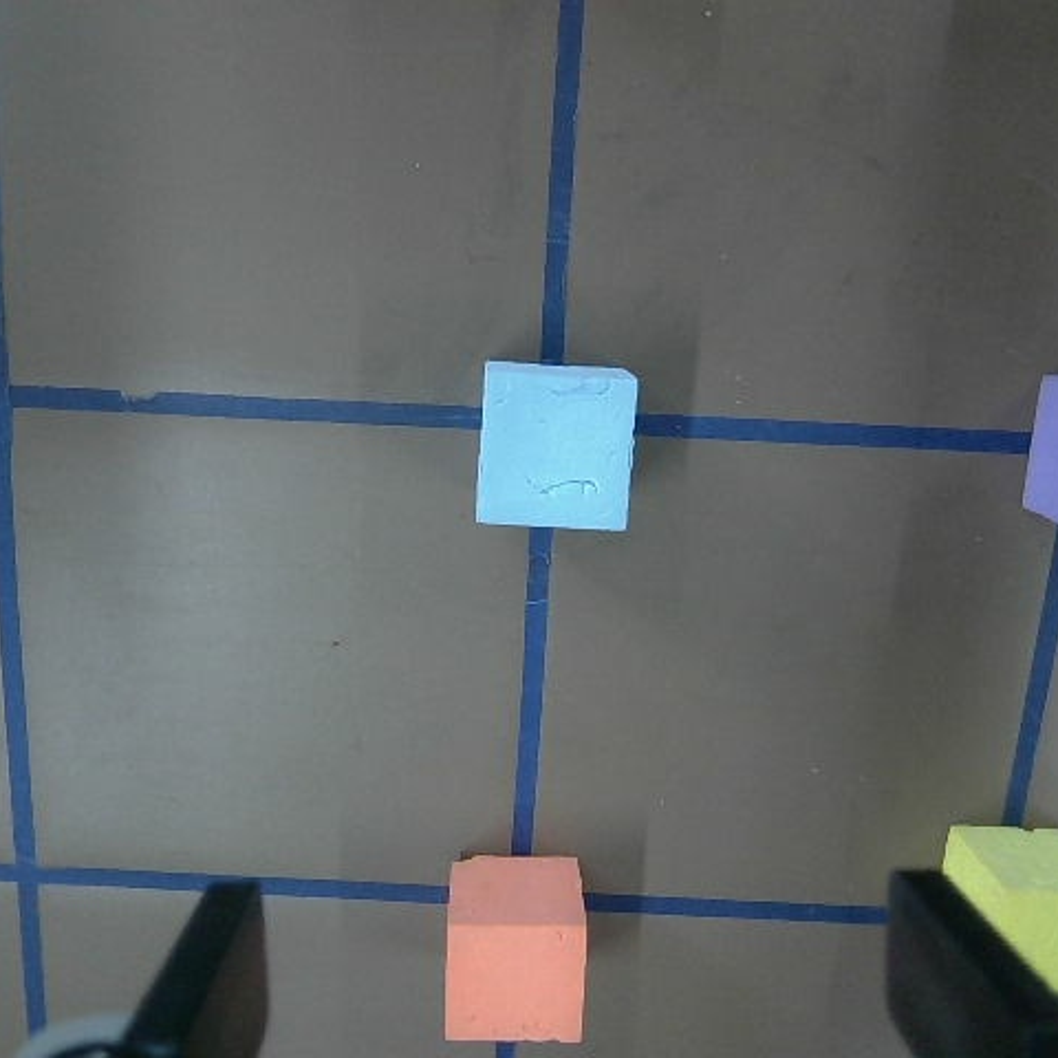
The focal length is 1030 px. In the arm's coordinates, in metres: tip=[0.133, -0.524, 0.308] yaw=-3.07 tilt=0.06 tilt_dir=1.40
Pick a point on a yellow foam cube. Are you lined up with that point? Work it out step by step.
Yellow foam cube: at (1054, 898)
Spot straight below the gripper: (531, 540)
Error right in the picture: about 0.221 m
Error up in the picture: about -0.150 m
Picture right, in the arm's axes = (cos(yaw), sin(yaw)) = (cos(-3.07), sin(-3.07)) = (-0.997, -0.072)
Picture up, in the arm's axes = (-sin(yaw), cos(yaw)) = (0.072, -0.997)
Move = error right * picture right + error up * picture up = 0.221 * (-0.997, -0.072) + (-0.150) * (0.072, -0.997) = (-0.231, 0.134) m
Target = tip + move = (0.133, -0.524) + (-0.231, 0.134) = (-0.098, -0.390) m
Length of the move = sqrt((-0.231)^2 + 0.134^2) = 0.267 m
Lined up (within 0.02 m)? 0.267 >= 0.02, so no
